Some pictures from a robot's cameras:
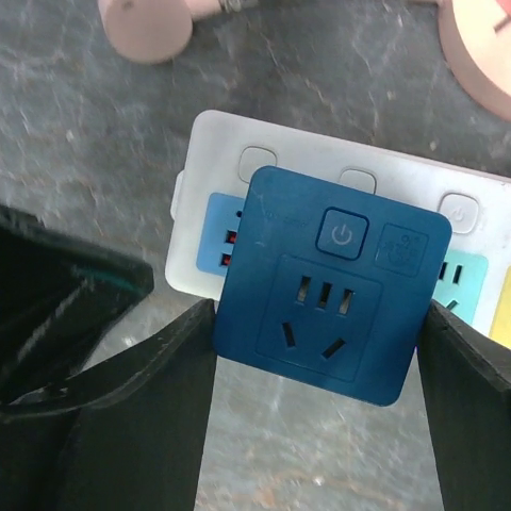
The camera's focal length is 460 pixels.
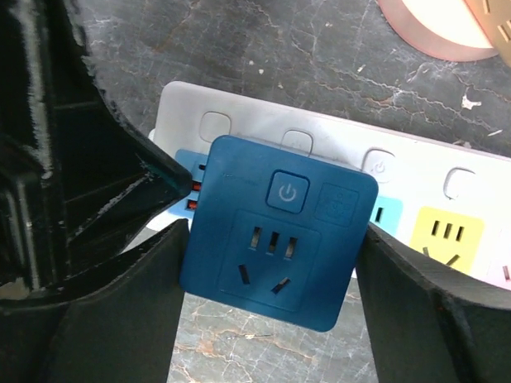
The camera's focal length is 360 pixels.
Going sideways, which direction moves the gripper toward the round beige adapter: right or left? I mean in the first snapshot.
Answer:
left
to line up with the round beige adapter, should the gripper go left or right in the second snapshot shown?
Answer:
right
